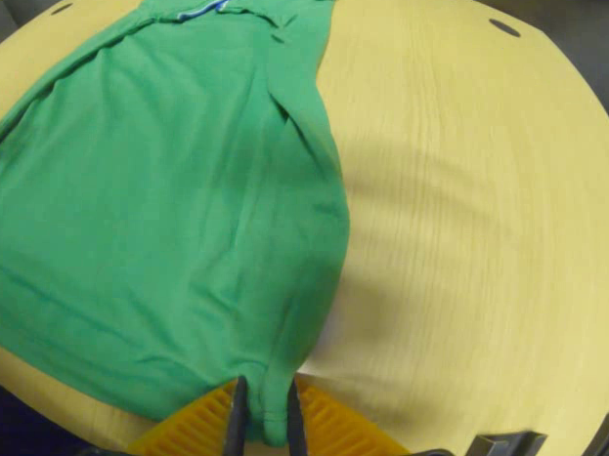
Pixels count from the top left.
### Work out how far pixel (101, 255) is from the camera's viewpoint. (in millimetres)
~140 millimetres

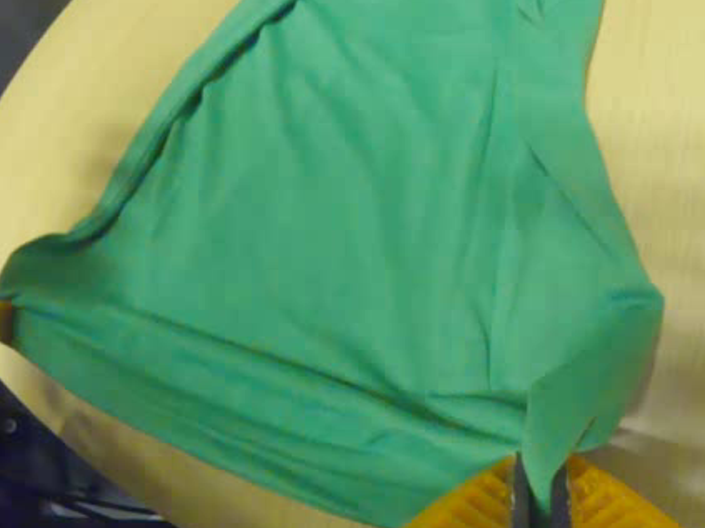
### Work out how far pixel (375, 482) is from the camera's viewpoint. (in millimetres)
~160 millimetres

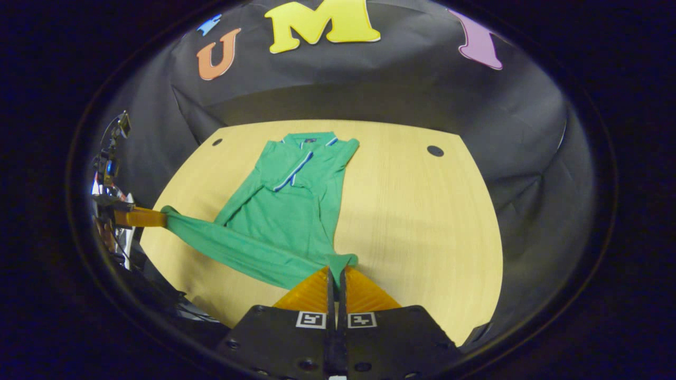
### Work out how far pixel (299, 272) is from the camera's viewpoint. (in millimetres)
~204 millimetres

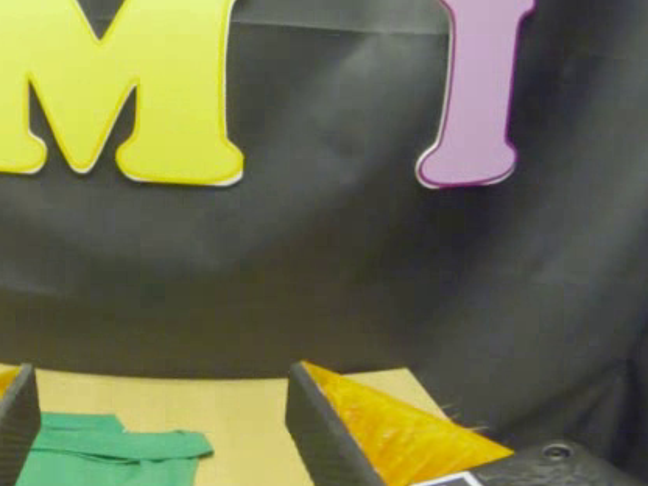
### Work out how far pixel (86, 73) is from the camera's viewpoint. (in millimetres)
~379 millimetres

